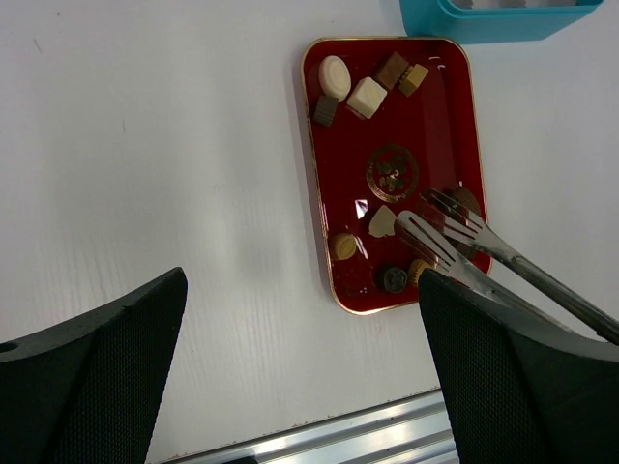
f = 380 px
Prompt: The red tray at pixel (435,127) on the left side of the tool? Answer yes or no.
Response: No.

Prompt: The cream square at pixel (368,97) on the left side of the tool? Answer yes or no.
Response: No.

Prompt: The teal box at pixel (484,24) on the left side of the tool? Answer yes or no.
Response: No.

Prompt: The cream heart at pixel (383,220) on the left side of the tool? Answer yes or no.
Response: No.

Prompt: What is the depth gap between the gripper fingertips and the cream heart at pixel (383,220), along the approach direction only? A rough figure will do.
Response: In the pointing direction, the distance still to close between the jaws and the cream heart at pixel (383,220) is 15 centimeters.

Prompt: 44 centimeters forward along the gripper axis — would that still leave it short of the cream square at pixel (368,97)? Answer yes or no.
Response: No.

